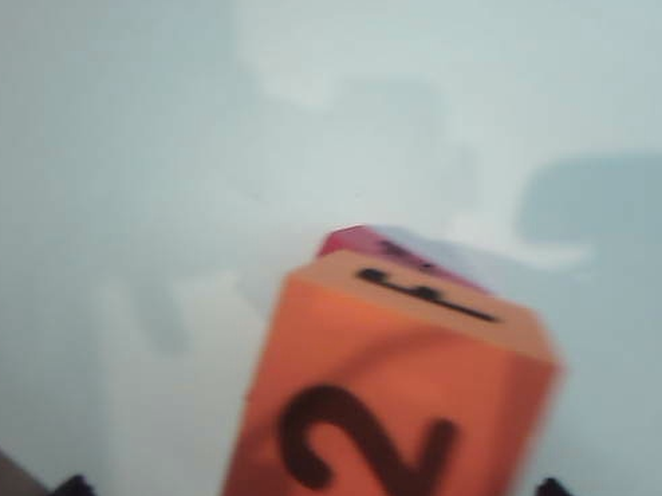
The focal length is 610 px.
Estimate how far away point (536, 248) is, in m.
0.19
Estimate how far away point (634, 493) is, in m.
0.20
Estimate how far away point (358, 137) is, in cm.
19.8
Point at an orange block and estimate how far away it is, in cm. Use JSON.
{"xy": [402, 382], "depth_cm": 10.4}
